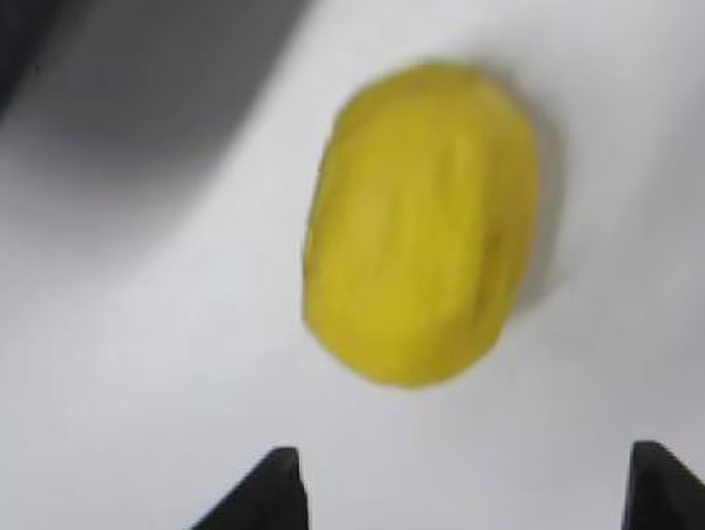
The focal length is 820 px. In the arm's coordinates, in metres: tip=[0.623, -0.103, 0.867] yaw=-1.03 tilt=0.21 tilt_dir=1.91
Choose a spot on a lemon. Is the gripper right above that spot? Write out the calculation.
Lemon: pixel (421, 223)
Where the gripper would land: (527, 292)
Offset right in the image ≈ -0.018 m
Offset up in the image ≈ 0.026 m
Image right, in the arm's axes = (cos(yaw), sin(yaw)) = (cos(-1.03), sin(-1.03)) = (0.515, -0.857)
Image up, in the arm's axes = (-sin(yaw), cos(yaw)) = (0.857, 0.515)
Move = offset right × image right + offset up × image up = -0.018 × (0.515, -0.857) + 0.026 × (0.857, 0.515) = (0.013, 0.029) m
New position = tip + move = (0.623, -0.103) + (0.013, 0.029) = (0.636, -0.074) m
Length of the move = √(0.013² + 0.029²) = 0.032 m
Lined up (within 0.02 m)? 0.032 ≥ 0.02, so no
